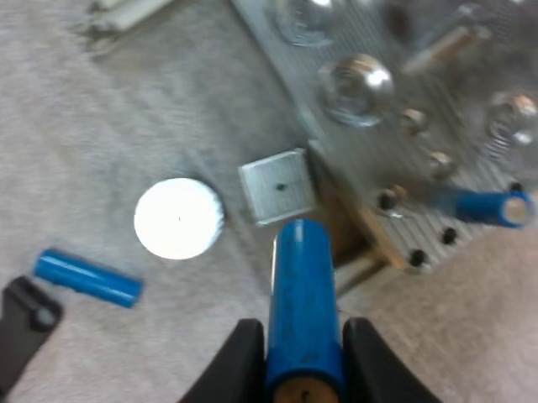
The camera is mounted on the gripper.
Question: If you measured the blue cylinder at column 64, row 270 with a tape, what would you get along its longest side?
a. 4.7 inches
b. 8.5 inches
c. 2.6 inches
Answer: c

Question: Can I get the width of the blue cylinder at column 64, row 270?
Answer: 0.7 inches

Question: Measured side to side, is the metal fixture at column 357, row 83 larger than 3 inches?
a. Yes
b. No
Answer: b

